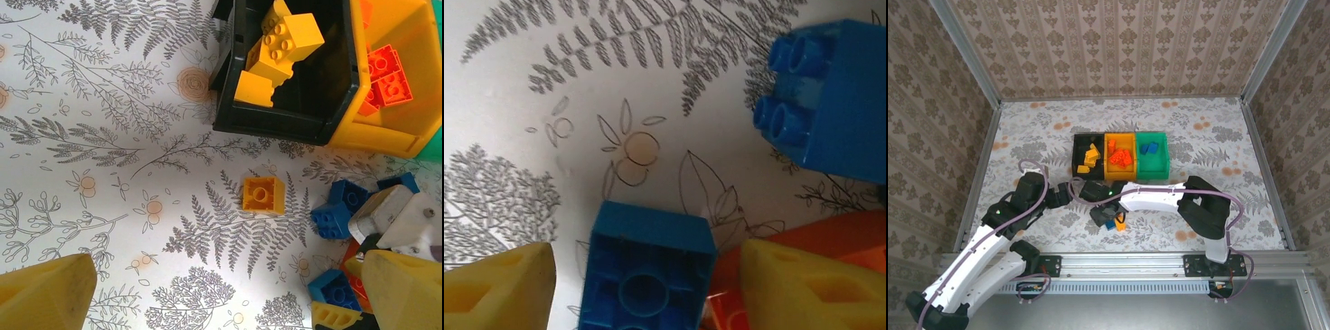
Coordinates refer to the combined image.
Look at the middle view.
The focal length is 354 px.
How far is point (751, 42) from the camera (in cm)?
10.0
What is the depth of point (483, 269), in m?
0.075
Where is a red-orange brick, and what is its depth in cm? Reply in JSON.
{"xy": [821, 240], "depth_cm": 9.8}
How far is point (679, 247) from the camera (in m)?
0.087
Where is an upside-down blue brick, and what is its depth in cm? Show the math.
Pixel: (646, 263)
Endpoints: (586, 269), (709, 286)
Apparent size = √((709 − 586)² + (286 − 269)²) = 124 px
Actual size ≈ 3.2 cm
Depth = focal length × actual size ÷ apparent size = 354 × 3.2 ÷ 124 = 9.1 cm
